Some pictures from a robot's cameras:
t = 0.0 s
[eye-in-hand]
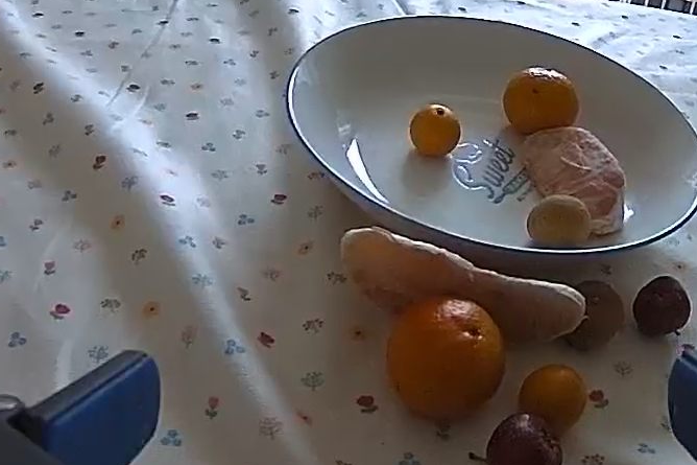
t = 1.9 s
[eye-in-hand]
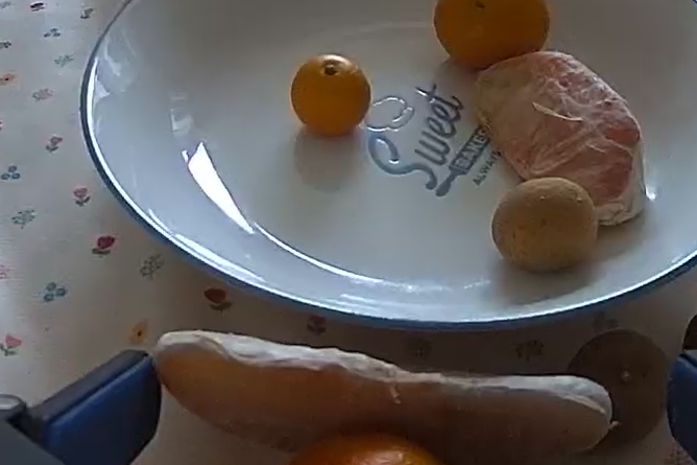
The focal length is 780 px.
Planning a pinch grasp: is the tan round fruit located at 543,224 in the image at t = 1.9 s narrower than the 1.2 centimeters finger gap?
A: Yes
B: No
B
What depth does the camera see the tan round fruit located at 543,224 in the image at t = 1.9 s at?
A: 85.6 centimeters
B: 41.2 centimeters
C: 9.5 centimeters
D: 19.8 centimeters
D
